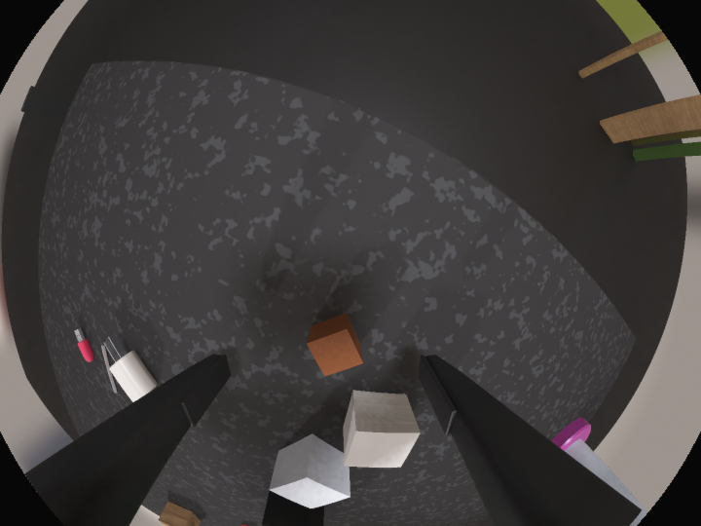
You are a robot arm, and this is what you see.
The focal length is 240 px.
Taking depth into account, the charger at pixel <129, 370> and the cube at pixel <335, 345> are 152 millimeters apart.
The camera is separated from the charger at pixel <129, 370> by 106 millimeters.
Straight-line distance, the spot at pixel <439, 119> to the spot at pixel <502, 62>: 570 millimeters.
